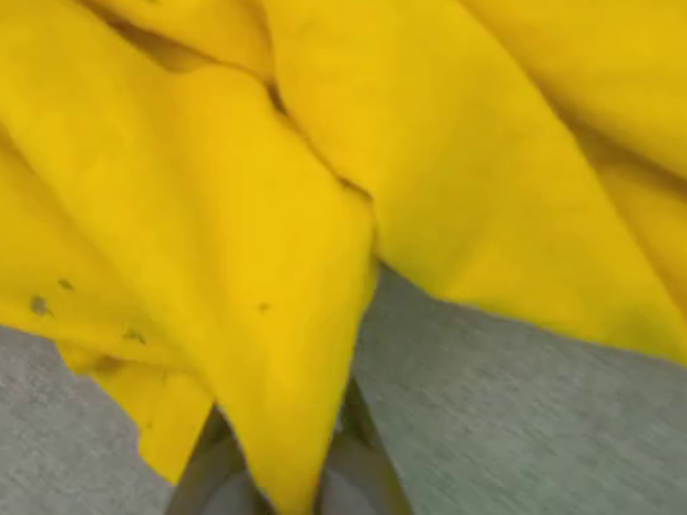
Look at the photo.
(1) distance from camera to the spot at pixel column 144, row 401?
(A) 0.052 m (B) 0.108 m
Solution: (B)
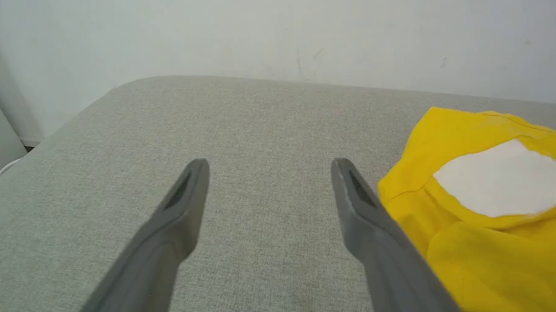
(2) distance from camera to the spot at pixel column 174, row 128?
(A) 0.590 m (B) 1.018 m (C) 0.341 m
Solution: (C)
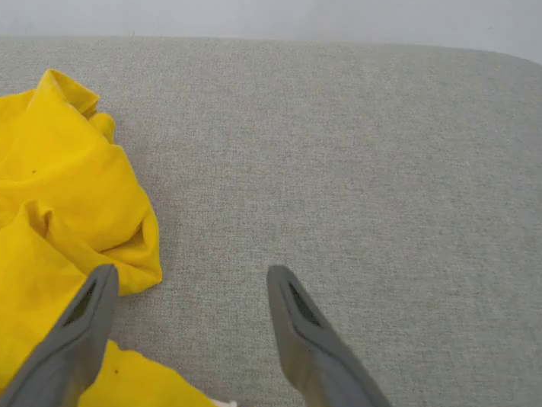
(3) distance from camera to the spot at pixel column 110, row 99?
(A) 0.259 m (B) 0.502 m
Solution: (A)
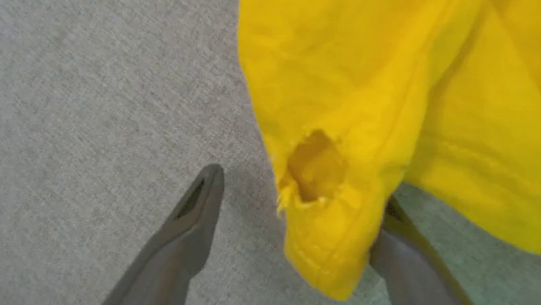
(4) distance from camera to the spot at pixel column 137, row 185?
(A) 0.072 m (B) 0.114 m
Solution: (B)
